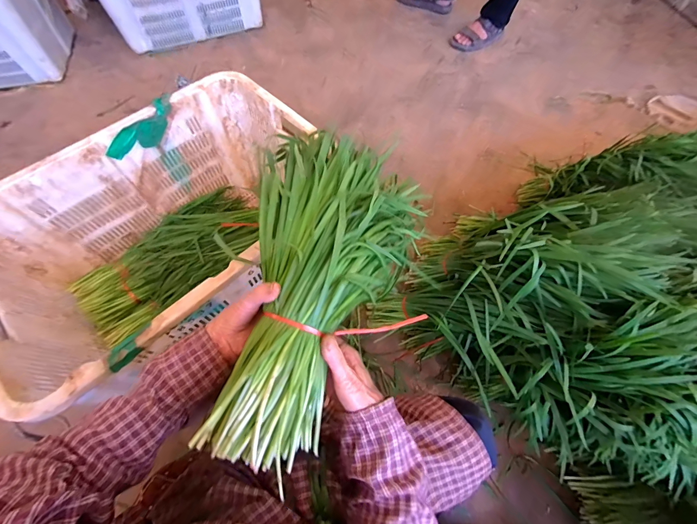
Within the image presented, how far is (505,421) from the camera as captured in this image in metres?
0.737

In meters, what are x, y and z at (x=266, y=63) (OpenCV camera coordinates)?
(-0.351, -0.847, 1.333)

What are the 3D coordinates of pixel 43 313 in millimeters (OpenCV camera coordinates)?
(-619, 105, 633)

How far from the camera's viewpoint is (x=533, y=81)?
1298 mm

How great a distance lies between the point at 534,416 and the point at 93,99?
1749 mm

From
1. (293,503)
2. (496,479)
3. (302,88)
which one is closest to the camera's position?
(293,503)

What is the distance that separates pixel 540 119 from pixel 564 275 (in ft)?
3.097

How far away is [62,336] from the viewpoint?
63.2cm

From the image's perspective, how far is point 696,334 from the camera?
1.367ft

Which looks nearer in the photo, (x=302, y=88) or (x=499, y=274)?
(x=499, y=274)

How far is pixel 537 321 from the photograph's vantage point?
1.834 ft

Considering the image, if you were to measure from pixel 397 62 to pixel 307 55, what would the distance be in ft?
1.282

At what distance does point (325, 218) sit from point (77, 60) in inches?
66.01

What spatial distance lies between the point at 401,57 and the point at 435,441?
146.6 centimetres

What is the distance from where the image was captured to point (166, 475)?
1.583 ft

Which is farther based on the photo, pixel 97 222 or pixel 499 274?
pixel 97 222

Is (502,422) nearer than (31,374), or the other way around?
(31,374)

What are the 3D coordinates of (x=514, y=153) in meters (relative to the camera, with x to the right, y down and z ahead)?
(0.599, -0.393, 1.128)

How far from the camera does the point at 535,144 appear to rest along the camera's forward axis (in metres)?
1.139

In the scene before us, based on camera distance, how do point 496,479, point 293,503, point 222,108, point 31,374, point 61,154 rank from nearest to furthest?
point 293,503 → point 31,374 → point 61,154 → point 496,479 → point 222,108

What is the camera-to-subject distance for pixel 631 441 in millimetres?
456

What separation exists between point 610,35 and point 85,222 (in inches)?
86.98

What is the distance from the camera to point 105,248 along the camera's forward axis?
0.805 m
